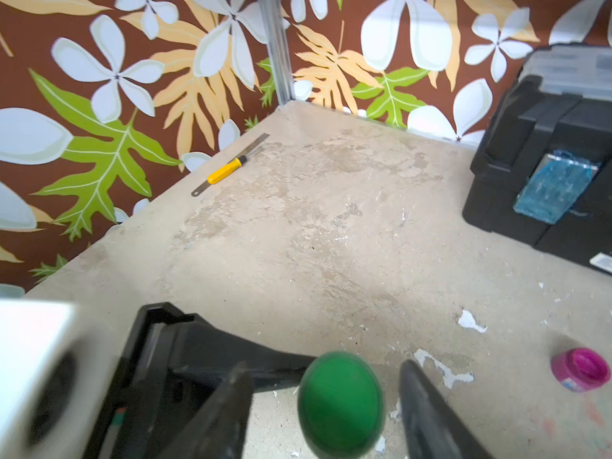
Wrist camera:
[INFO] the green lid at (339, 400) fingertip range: 0.009 m
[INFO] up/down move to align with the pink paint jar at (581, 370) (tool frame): down 0.140 m
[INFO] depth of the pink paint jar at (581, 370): 0.252 m
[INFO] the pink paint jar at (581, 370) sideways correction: right 0.252 m
